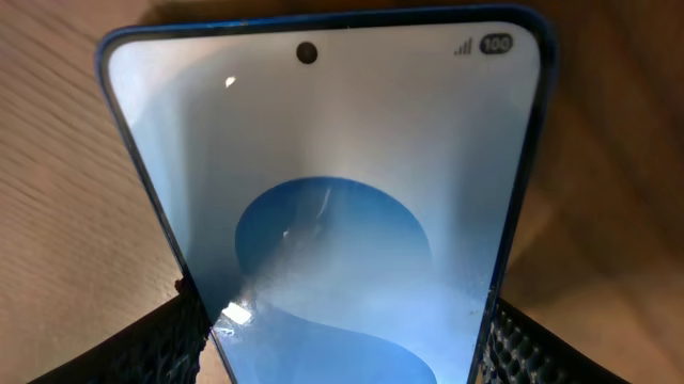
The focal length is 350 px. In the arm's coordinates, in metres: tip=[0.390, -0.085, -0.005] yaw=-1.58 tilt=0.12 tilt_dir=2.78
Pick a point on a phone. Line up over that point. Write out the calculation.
Phone: pixel (331, 131)
Where the gripper would land: (341, 314)
Error right in the image ≈ -0.002 m
Error up in the image ≈ 0.056 m
Image right, in the arm's axes = (cos(yaw), sin(yaw)) = (cos(-1.58), sin(-1.58)) = (-0.009, -1.000)
Image up, in the arm's axes = (-sin(yaw), cos(yaw)) = (1.000, -0.009)
Move = error right × image right + error up × image up = -0.002 × (-0.009, -1.000) + 0.056 × (1.000, -0.009) = (0.056, 0.001) m
New position = tip + move = (0.390, -0.085) + (0.056, 0.001) = (0.446, -0.084) m
Length of the move = √(0.056² + 0.001²) = 0.056 m
Already lined up (within 0.02 m)? 0.056 ≥ 0.02, so no
